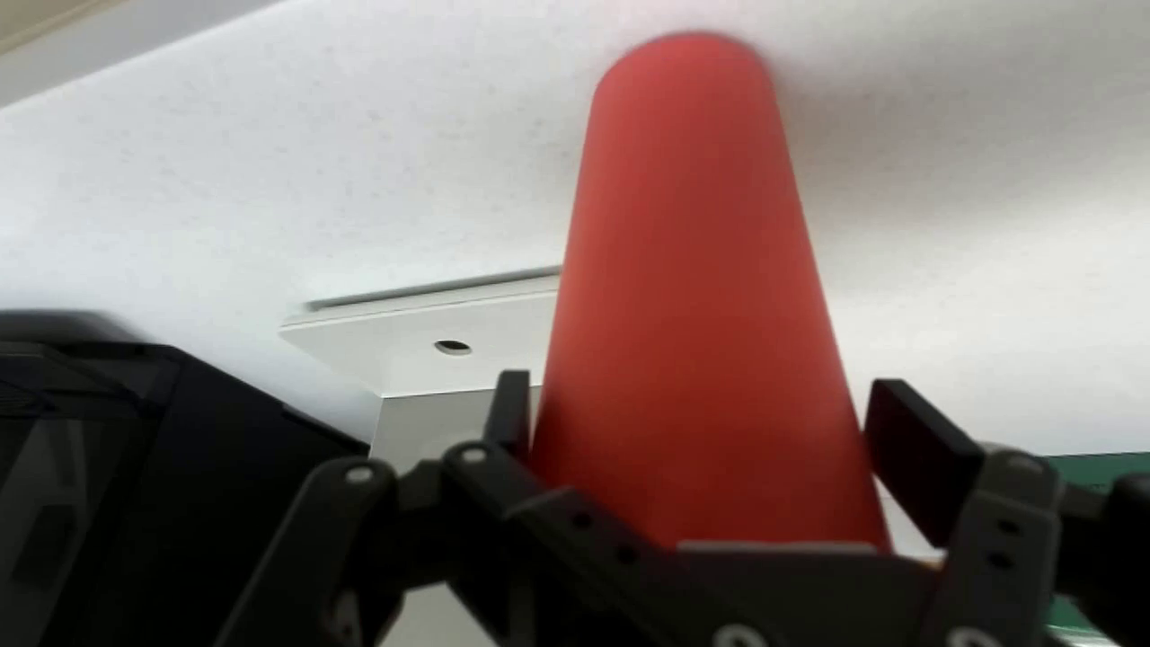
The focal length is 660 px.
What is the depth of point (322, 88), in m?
0.235
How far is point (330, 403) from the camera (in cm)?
53.2
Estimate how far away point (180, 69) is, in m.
0.234
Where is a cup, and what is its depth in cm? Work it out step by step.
Position in the image: (696, 270)
Edges: (549, 352), (819, 283)
Size in pixels = sqrt((819 - 549)^2 + (352 - 283)^2) = 279 px
Physical size ≈ 6.7 cm
Distance = focal length * physical size / size in pixels = 660 * 6.7 / 279 = 15.8 cm
